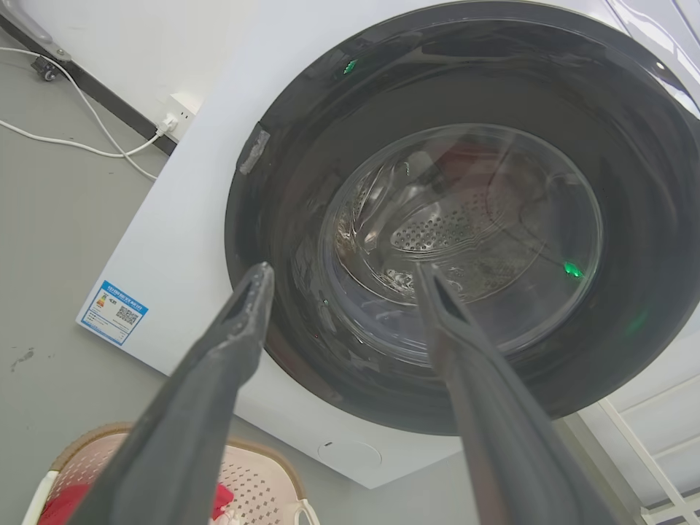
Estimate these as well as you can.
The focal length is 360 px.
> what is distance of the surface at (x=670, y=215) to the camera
Approximately 12.9 inches.
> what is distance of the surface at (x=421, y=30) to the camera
Approximately 11.1 inches.
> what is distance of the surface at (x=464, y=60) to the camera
Approximately 11.6 inches.
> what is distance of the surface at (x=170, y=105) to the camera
Approximately 39.1 inches.
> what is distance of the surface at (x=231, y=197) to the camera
Approximately 14.7 inches.
